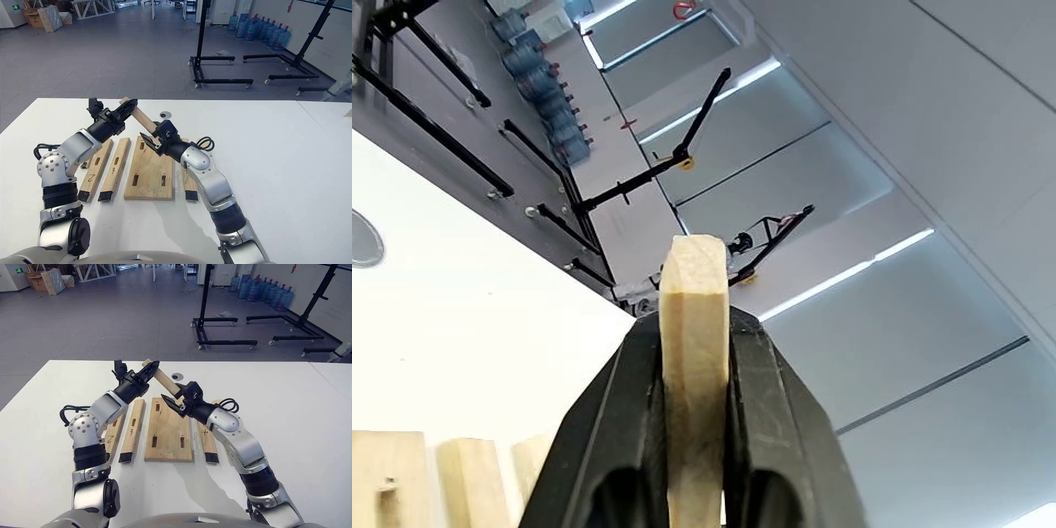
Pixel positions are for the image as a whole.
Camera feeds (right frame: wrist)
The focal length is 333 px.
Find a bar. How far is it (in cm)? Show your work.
Location: (690, 287)
Endpoints: (662, 380), (727, 380)
Size in pixels = 727 - 662 = 65 px
Actual size ≈ 1.3 cm
Depth = focal length * actual size / size in pixels = 333 * 1.3 / 65 = 6.7 cm
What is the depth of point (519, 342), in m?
0.398
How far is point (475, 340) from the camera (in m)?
0.336
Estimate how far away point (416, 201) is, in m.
0.351
